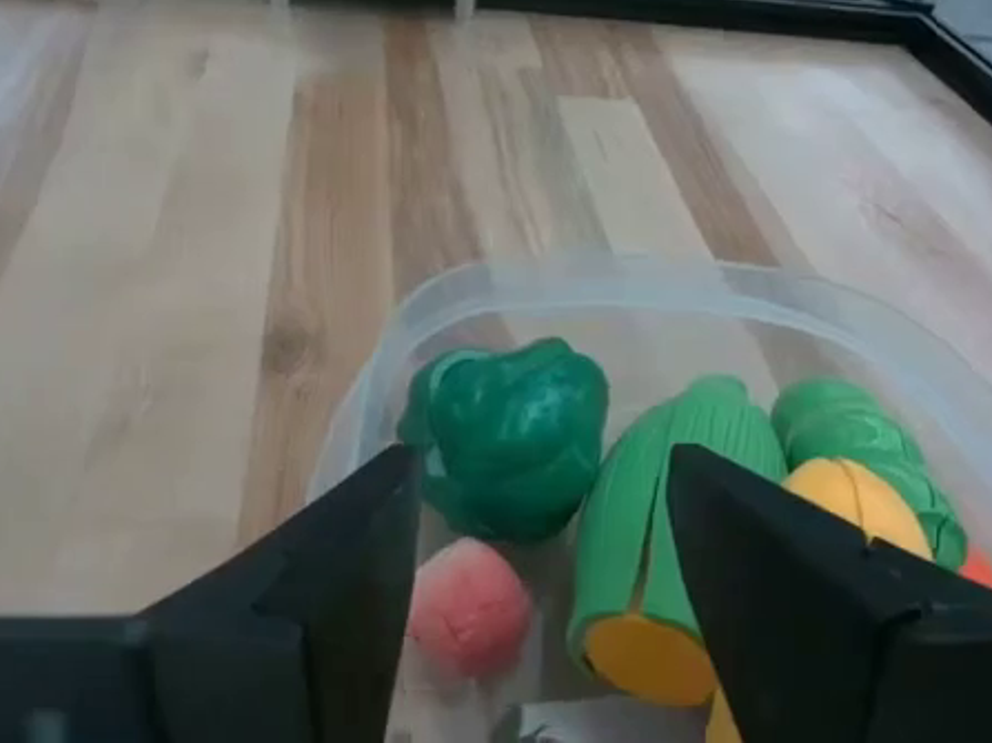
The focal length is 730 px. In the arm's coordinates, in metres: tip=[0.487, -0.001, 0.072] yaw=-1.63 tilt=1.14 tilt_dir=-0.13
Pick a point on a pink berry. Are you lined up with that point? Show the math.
Pink berry: pixel (471, 606)
Going straight down, the gripper lands at: (485, 635)
Gap right in the image: about -0.003 m
Gap up in the image: about 0.005 m
Image right, in the arm's axes = (cos(yaw), sin(yaw)) = (cos(-1.63), sin(-1.63)) = (-0.059, -0.998)
Image up, in the arm's axes = (-sin(yaw), cos(yaw)) = (0.998, -0.059)
Move = gap right * image right + gap up * image up = -0.003 * (-0.059, -0.998) + 0.005 * (0.998, -0.059) = (0.005, 0.003) m
Goal = tip + move = (0.487, -0.001) + (0.005, 0.003) = (0.492, 0.002) m
Distance to move = sqrt(0.005^2 + 0.003^2) = 0.006 m
Lined up (within 0.02 m)? 0.006 < 0.02, so yes
